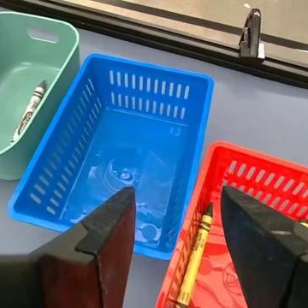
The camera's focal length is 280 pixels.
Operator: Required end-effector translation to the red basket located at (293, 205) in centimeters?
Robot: right 9.7, down 5.9 and forward 9.3
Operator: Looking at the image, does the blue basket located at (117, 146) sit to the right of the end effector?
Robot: No.
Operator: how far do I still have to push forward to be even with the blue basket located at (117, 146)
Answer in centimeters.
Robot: 15.1
